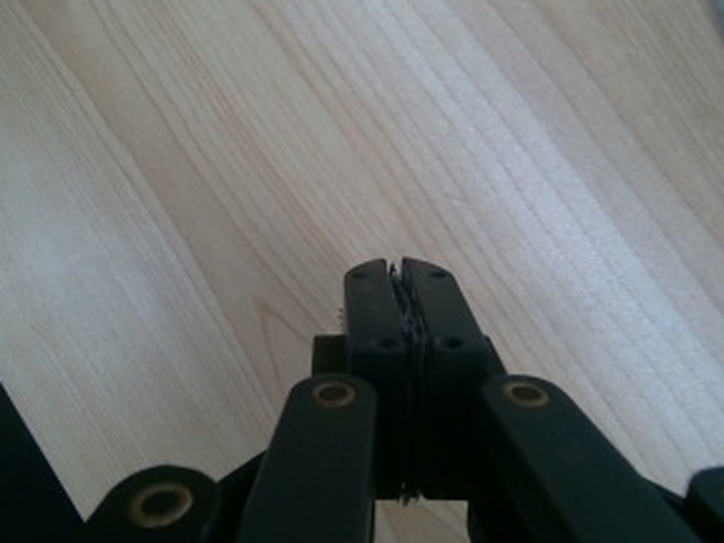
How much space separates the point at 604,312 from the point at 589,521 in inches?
5.45

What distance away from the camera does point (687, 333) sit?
6.81 inches

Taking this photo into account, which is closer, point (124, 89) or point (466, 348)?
point (466, 348)

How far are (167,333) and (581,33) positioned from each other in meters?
0.173

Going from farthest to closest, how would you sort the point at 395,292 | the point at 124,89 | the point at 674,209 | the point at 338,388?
the point at 124,89
the point at 674,209
the point at 395,292
the point at 338,388

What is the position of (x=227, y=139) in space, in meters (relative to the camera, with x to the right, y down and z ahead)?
(-0.047, -0.046, 0.191)

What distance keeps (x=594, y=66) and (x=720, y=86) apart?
0.038 m

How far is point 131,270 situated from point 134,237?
1.2 centimetres

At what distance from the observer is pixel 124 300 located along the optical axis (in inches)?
7.71

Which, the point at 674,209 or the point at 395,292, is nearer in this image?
the point at 395,292

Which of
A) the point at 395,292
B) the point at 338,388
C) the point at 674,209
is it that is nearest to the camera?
the point at 338,388

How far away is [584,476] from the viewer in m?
0.056

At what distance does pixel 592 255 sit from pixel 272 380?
0.114 m

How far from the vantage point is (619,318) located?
0.575ft

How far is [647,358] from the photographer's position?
6.86 inches

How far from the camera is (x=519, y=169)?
179 mm

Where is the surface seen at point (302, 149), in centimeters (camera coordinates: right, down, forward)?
(-2.0, -4.2, 18.8)

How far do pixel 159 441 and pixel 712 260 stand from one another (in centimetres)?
19.4

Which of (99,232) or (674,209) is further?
(99,232)

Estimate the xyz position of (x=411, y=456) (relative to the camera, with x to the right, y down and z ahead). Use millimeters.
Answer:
(7, 28, 83)

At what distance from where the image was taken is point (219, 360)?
0.191m

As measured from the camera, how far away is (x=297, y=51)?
0.618ft

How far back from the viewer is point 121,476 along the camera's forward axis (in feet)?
0.644
